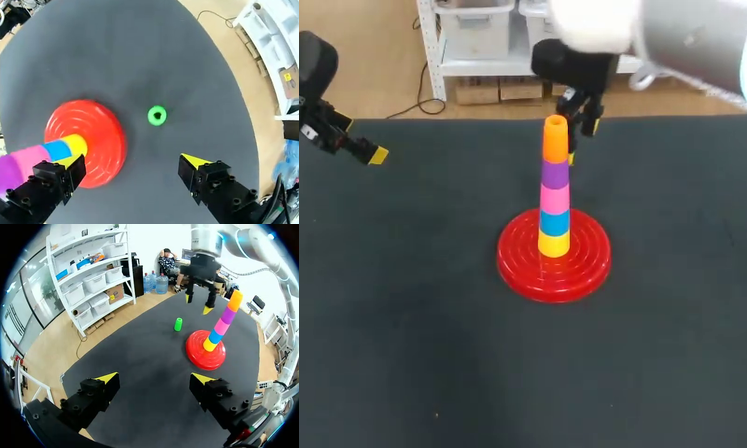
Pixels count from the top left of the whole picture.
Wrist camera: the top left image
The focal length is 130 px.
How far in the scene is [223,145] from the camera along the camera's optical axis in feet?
0.733

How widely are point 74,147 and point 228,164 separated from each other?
29.1 centimetres

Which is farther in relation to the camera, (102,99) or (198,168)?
(102,99)

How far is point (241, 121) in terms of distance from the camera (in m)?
0.224

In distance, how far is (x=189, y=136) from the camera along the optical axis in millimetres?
224

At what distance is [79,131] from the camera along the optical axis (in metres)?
0.200

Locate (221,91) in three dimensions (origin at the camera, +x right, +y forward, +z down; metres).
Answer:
(0.142, 0.227, -0.039)

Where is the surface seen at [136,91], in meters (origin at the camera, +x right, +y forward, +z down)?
(-0.023, 0.227, -0.036)

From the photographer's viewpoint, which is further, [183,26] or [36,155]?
[183,26]

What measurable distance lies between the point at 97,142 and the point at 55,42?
10.72 inches

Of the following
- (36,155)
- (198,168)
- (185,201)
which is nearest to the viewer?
(198,168)

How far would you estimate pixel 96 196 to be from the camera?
21.9cm

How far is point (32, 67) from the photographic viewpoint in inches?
9.03

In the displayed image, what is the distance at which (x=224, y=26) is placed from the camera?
3.152ft

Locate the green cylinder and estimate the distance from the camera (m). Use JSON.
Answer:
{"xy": [157, 115], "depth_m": 0.176}

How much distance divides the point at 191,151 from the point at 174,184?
72mm

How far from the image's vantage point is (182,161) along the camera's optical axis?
3.94 inches

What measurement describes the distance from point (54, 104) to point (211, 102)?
31.8 centimetres
